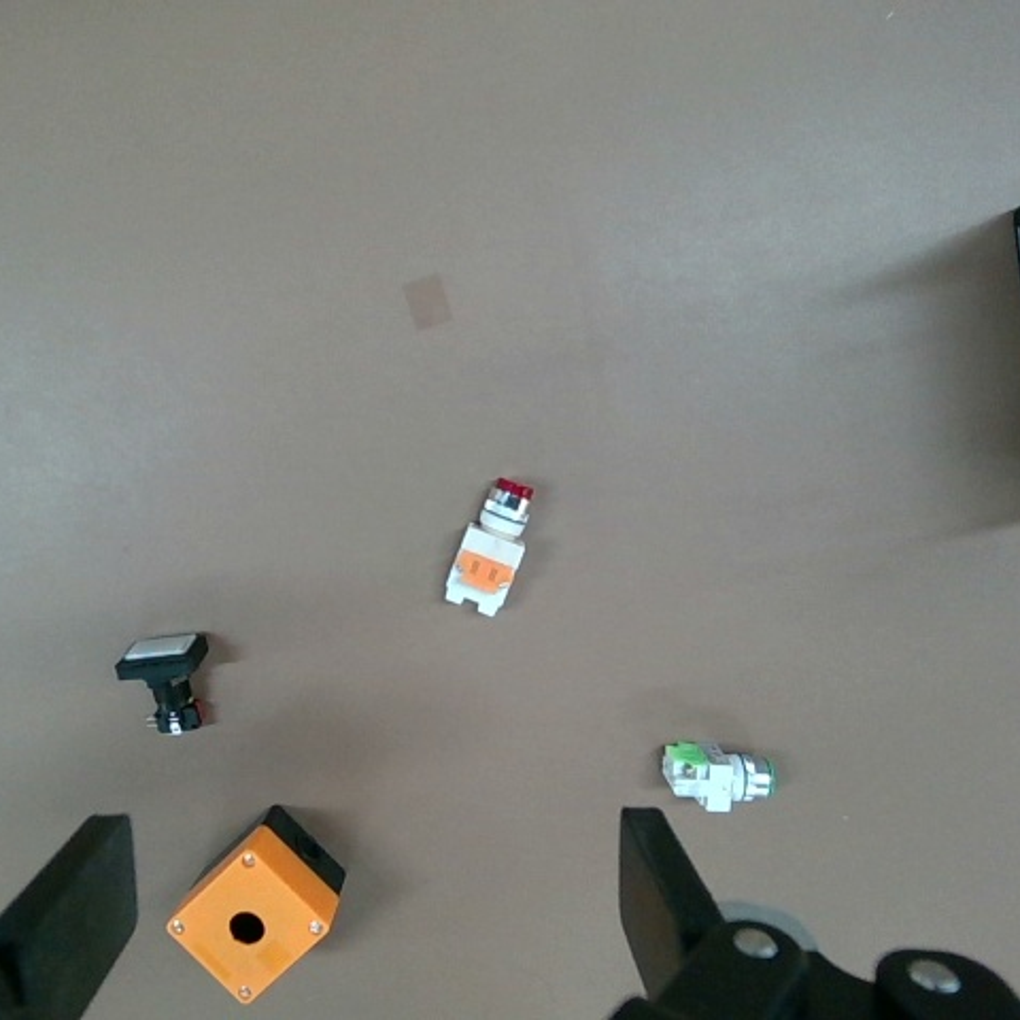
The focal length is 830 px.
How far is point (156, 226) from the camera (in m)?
0.51
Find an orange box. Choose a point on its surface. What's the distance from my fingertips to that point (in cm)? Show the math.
Where the fingertips would meet: at (382, 830), depth ≈ 16.4 cm
Orange box: at (260, 908), depth ≈ 49.2 cm
Forward = object depth - fingertip depth = 49.2 - 16.4 = 32.8 cm
Right of the fingertips ≈ -9.4 cm
Down from the fingertips ≈ 17.1 cm
Distance = √(forward² + right² + down²) = √(32.8² + (-9.4)² + 17.1²) = 38.2 cm
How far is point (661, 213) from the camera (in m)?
0.49
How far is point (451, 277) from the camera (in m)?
0.51
